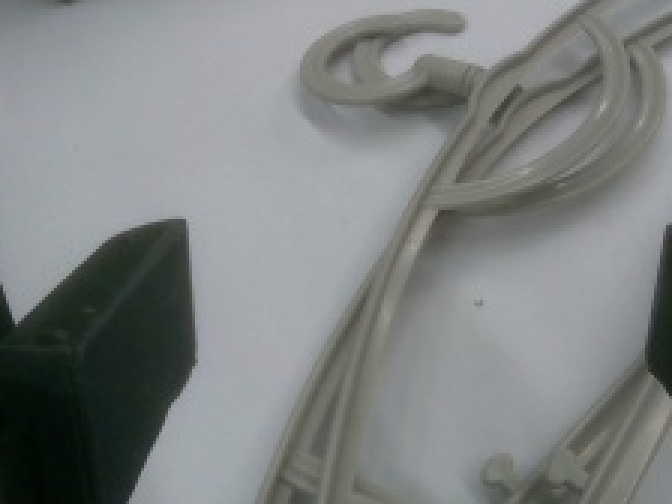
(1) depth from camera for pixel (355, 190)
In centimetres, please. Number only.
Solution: 25
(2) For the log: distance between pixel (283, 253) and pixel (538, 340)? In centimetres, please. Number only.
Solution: 9
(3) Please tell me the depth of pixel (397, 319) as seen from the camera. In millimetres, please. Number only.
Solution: 220
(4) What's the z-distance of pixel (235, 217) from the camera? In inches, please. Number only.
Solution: 10
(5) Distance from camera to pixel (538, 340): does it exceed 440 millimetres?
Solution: No
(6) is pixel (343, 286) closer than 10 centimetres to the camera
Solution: No
